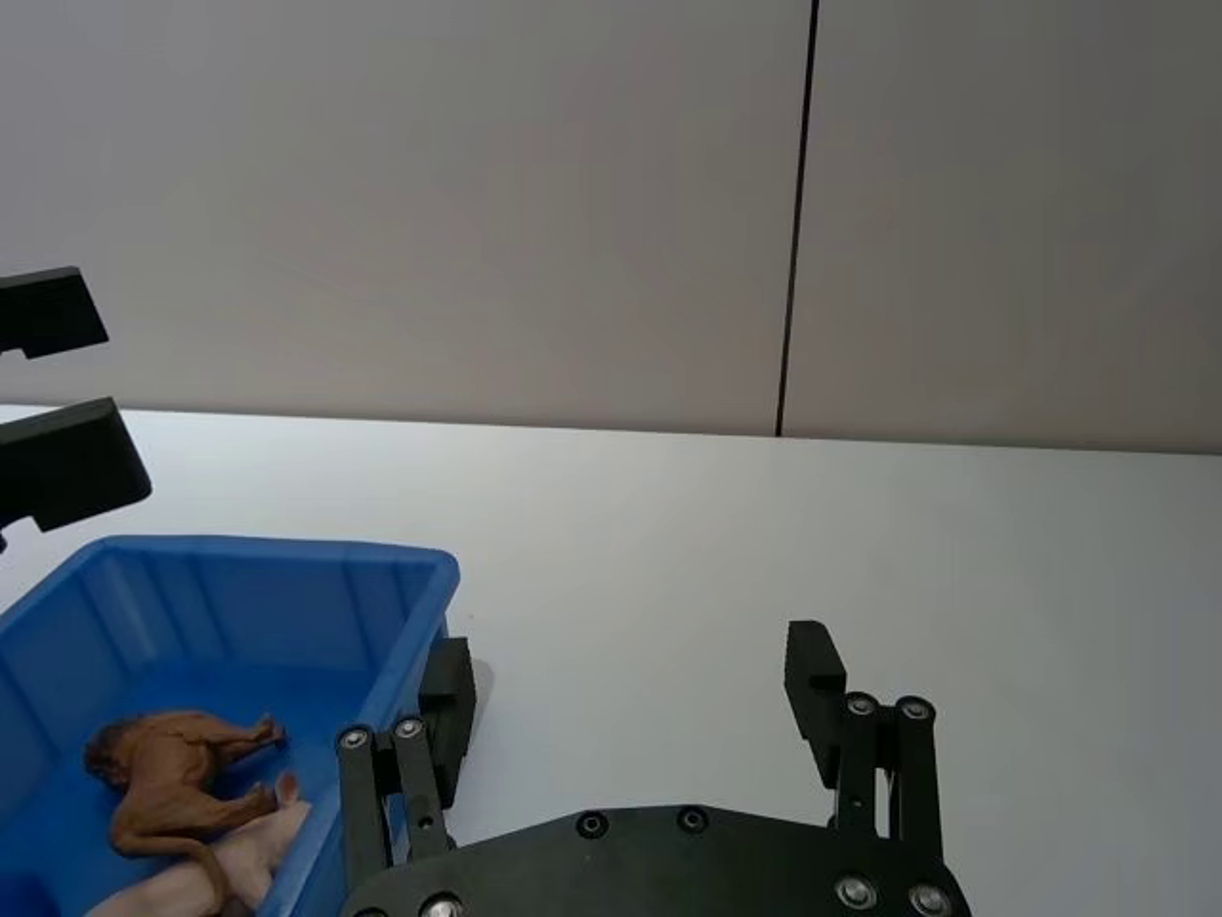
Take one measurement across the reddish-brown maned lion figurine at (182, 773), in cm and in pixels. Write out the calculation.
Physical size ≈ 5.5 cm
Endpoints: (139, 855), (213, 716)
Size in pixels = √((213 − 139)² + (855 − 716)²) = 157 px
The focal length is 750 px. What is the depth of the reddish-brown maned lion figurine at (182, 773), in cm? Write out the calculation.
Distance = focal length × physical size ÷ size in pixels = 750 × 5.5 ÷ 157 = 26.3 cm
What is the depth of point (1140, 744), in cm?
31.6
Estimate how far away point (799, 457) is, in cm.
52.7
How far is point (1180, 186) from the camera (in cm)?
43.3
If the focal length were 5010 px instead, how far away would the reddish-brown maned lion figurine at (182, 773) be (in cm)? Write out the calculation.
Distance = focal length × physical size ÷ size in pixels = 5010 × 5.5 ÷ 157 = 175.5 cm
